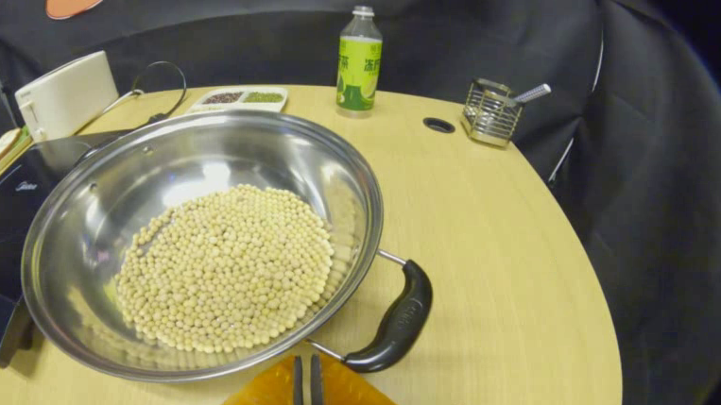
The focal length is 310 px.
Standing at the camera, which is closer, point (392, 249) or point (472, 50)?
point (392, 249)

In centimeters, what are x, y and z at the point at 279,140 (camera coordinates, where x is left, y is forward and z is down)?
(7.0, 25.8, -6.4)

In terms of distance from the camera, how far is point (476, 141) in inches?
18.91

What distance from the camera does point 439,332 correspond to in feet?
0.682

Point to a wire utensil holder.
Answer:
(491,111)

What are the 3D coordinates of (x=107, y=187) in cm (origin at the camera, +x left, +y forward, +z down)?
(22.7, 20.7, -2.5)

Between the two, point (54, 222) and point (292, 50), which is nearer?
point (54, 222)

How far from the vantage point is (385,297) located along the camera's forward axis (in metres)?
0.226

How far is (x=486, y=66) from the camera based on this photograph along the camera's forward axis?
0.654 m

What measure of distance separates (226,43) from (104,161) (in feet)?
1.746

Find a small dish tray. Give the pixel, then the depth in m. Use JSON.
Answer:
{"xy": [240, 97], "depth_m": 0.481}

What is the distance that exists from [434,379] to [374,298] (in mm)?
85

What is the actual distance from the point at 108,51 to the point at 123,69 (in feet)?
0.281

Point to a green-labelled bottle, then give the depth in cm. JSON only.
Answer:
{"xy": [359, 62], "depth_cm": 40.9}

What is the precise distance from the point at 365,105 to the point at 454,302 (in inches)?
14.18

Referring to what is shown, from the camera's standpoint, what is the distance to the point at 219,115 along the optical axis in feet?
0.842

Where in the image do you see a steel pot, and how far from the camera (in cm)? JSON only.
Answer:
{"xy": [92, 272], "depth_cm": 16.5}

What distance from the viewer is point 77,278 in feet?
0.488

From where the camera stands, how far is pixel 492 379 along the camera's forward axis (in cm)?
17.9

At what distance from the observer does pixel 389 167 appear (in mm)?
375

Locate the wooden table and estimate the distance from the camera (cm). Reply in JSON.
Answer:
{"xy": [498, 272], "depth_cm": 26.5}

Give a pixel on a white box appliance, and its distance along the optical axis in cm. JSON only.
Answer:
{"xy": [66, 95], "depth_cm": 32.2}

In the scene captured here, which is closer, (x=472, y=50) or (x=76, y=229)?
(x=76, y=229)
